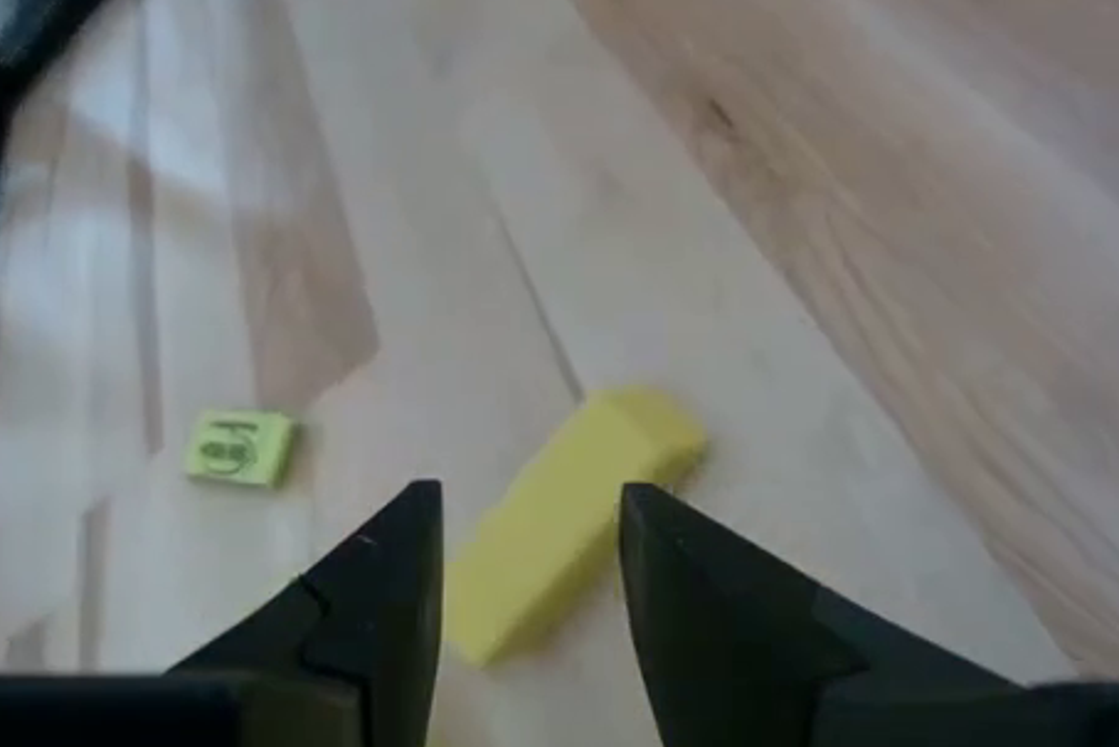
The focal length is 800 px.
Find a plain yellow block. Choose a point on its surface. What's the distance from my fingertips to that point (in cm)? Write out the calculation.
Where the fingertips would meet: at (535, 515), depth ≈ 10.9 cm
Plain yellow block: at (560, 518), depth ≈ 14.3 cm
Forward = object depth - fingertip depth = 14.3 - 10.9 = 3.4 cm
Right of the fingertips ≈ 0.8 cm
Down from the fingertips ≈ 0.6 cm
Total distance = sqrt(forward^2 + right^2 + down^2) = sqrt(3.4^2 + 0.8^2 + 0.6^2) = 3.5 cm
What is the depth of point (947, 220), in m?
0.132
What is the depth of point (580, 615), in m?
0.146
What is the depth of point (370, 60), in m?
0.269
